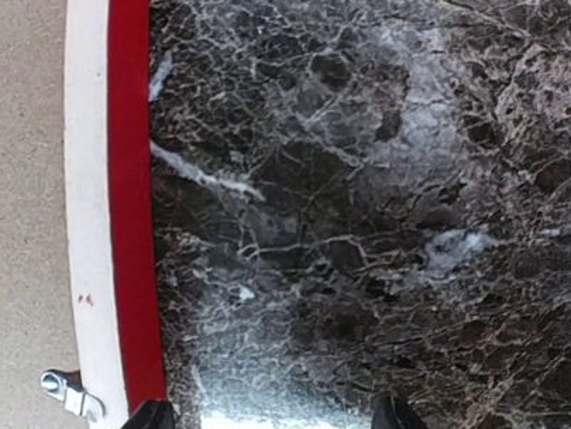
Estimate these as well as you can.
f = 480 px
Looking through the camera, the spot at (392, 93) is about 11.4 cm away.
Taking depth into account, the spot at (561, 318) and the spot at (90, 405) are 13.2 cm apart.
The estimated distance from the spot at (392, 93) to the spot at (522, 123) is 3.3 cm.
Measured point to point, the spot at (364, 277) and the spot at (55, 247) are 9.0 cm apart.
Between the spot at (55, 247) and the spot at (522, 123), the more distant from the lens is the spot at (55, 247).
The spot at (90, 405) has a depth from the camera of 12.9 cm.
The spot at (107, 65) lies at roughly 12.2 cm from the camera.
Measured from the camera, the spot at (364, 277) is 11.9 cm away.
